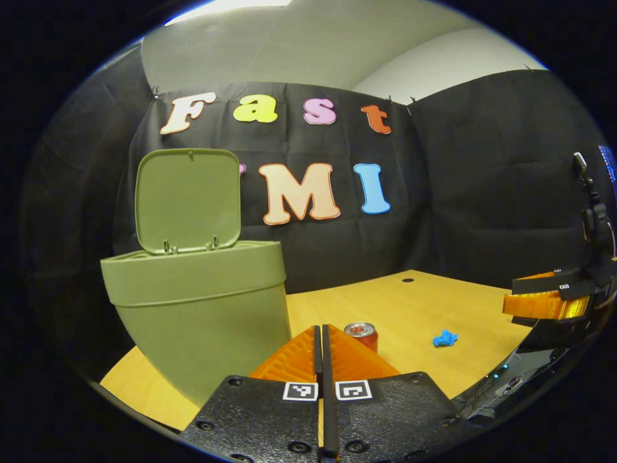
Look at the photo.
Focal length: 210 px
In terms of distance to the camera, which is greater: the wooden counter near (x=424, y=308) or the crumpled paper near (x=445, y=337)? Answer in a sentence.

Of the wooden counter near (x=424, y=308) and the crumpled paper near (x=445, y=337), the more remote from the camera is the wooden counter.

How far from the camera would you say the surface at (x=191, y=135) is? Answer in a sentence.

In this image, the depth of the surface at (x=191, y=135) is roughly 70.3 cm.

Which object has the greater depth, the red pop can near (x=361, y=333) or the green garbage bin near (x=199, y=302)? Answer in a sentence.

Checking the red pop can near (x=361, y=333) against the green garbage bin near (x=199, y=302), the farther from the camera turns out to be the red pop can.

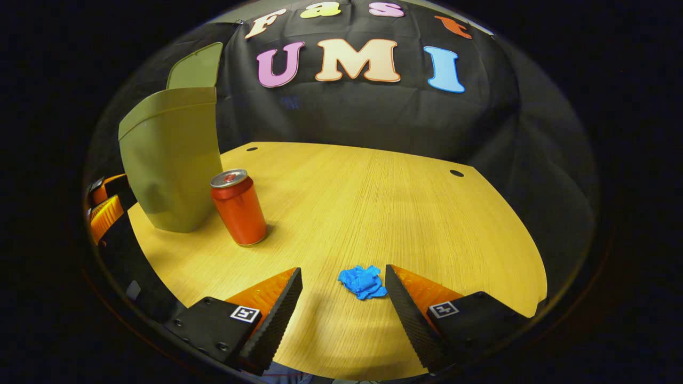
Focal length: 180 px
In terms of distance to the camera, which is greater: the blue crumpled paper near (x=363, y=281) or the surface at (x=364, y=222)? Answer in a sentence.

Of the blue crumpled paper near (x=363, y=281) and the surface at (x=364, y=222), the more remote from the camera is the surface at (x=364, y=222).

How far from the camera would you say the wooden desktop near (x=373, y=202) is? Answer in a sentence.

In this image, the depth of the wooden desktop near (x=373, y=202) is roughly 31.5 cm.

Which object has the greater depth, the red pop can near (x=238, y=207) or the surface at (x=311, y=150)? Answer in a sentence.

Checking the red pop can near (x=238, y=207) against the surface at (x=311, y=150), the farther from the camera turns out to be the surface at (x=311, y=150).

